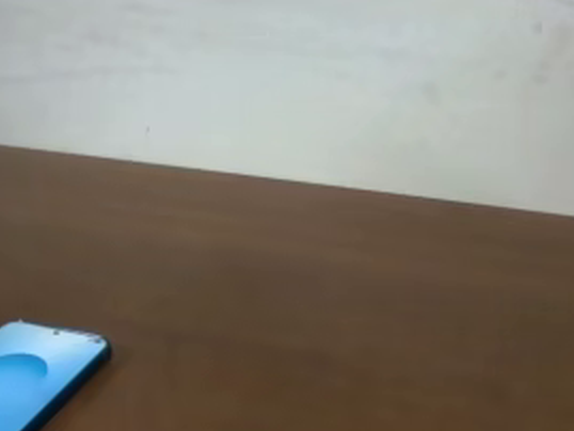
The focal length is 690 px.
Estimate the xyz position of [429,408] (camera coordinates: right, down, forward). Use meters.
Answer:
(0.078, 0.105, 0.365)

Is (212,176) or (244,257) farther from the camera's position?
(212,176)

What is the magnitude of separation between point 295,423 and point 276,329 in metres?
0.09

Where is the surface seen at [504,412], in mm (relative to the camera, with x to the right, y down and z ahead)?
(118, 107, 362)

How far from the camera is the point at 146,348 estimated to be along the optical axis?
418mm

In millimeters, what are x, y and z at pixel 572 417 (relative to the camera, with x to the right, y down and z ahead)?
(154, 109, 358)

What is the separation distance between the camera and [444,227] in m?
0.57

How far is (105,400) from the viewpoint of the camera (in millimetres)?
376

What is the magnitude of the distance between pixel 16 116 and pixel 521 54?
0.49 m

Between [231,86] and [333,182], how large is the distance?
0.417 feet

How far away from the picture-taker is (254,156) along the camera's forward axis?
2.171 ft

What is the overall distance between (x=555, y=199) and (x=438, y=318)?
0.21m

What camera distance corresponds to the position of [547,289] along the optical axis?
47.8 cm

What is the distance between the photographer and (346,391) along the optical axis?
1.244 ft

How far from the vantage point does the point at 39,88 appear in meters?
0.71

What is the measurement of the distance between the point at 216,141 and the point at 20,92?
21.0cm

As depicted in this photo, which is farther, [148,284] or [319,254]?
[319,254]

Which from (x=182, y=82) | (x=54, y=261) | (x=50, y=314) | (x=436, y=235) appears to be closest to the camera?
(x=50, y=314)

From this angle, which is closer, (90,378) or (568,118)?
(90,378)

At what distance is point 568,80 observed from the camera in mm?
547

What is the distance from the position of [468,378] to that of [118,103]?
44.5 cm

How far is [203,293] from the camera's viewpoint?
18.82 inches

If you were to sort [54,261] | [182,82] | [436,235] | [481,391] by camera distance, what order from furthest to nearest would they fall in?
1. [182,82]
2. [436,235]
3. [54,261]
4. [481,391]
